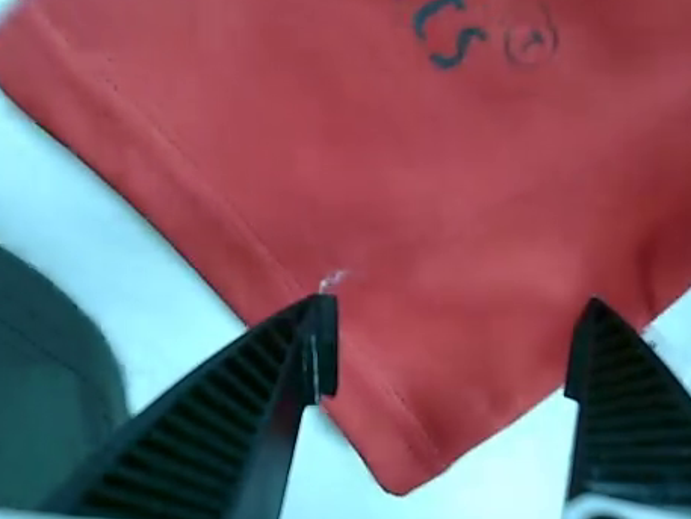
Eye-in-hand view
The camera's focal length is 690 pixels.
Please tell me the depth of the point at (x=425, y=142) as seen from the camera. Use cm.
15.3 cm
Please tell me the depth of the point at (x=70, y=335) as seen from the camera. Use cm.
16.5 cm
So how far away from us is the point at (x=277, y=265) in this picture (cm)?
16.6 cm
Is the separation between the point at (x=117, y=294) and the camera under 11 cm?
no
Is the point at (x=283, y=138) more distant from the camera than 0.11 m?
yes
